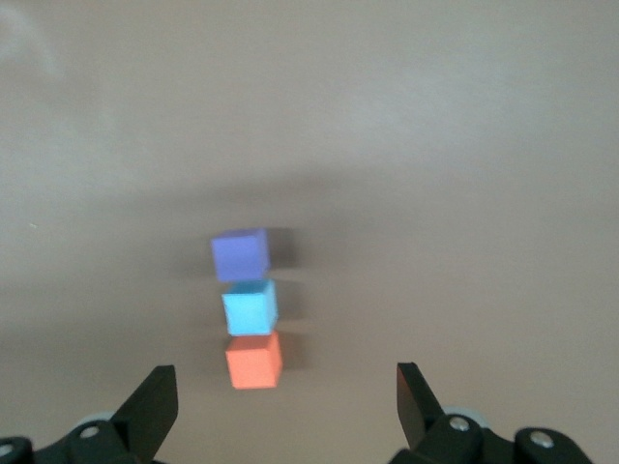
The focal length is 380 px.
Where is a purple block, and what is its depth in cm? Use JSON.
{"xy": [240, 254], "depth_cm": 50.4}
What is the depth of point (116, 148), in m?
0.552
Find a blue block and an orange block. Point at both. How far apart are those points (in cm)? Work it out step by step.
Blue block: pixel (251, 307), depth ≈ 52.3 cm
Orange block: pixel (254, 362), depth ≈ 54.2 cm
Gap in the image plane ≈ 8.3 cm
Depth gap = 54.2 − 52.3 = 1.9 cm
Straight-line distance = √(gap in the image plane² + depth gap²) = √(8.3² + 1.9²) = 8.5 cm
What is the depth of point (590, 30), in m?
0.456
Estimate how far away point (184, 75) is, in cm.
51.8
